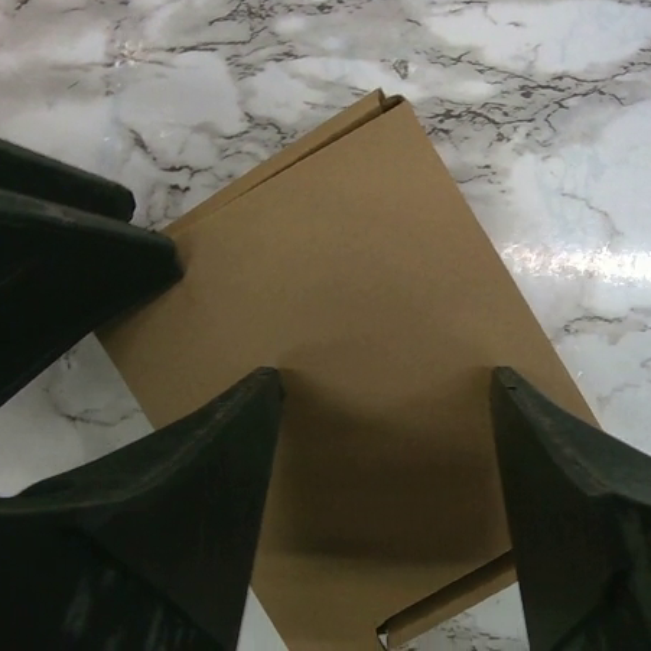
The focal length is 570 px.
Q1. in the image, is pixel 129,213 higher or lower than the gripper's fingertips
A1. In the image, pixel 129,213 appears higher than the gripper's fingertips.

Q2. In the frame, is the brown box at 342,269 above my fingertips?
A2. Yes.

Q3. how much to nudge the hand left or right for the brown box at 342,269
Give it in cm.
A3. Should be 1 centimeter to the left.

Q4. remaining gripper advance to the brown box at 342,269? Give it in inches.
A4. Roughly 1 inch ahead of the tips.

